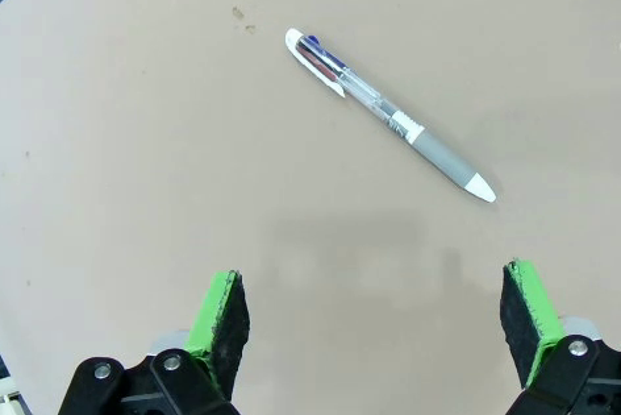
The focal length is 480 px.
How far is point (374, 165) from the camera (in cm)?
24.9
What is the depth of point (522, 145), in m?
0.239
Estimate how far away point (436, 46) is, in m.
0.251
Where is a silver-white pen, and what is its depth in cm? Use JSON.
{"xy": [391, 116], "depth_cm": 24.3}
